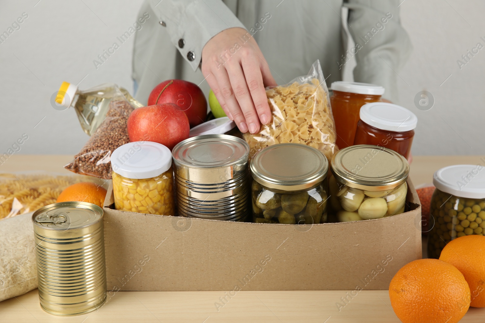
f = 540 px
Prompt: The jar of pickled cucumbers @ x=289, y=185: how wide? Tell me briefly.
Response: Approximately 92 mm.

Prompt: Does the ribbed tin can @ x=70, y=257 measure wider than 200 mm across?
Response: no

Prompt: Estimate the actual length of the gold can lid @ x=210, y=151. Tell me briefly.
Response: That's around 90 mm.

